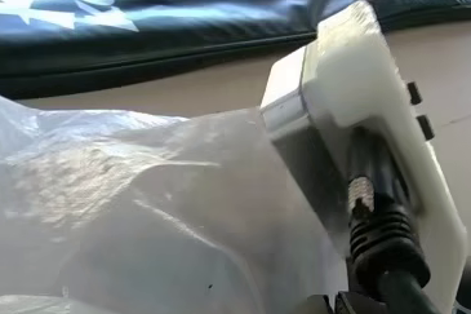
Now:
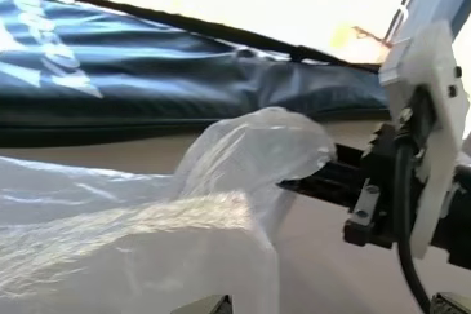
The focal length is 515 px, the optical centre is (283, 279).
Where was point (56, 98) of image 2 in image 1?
[92, 38]
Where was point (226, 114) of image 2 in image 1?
[275, 33]
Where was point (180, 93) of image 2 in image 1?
[222, 17]
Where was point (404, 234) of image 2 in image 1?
moved
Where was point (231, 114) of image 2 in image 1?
[281, 32]
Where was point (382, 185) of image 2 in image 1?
moved
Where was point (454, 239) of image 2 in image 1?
moved
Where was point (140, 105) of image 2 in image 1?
[179, 34]
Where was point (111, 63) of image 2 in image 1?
out of view
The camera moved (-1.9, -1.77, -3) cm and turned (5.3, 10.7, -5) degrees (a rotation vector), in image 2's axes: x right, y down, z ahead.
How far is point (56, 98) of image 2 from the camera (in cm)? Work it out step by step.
In image 1: (92, 38)
Lens distortion: too large to triangulate
Depth by eye: about 35.8 cm
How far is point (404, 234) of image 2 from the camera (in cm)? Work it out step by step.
In image 1: it moved, so can't triangulate
Depth by eye: about 23.4 cm
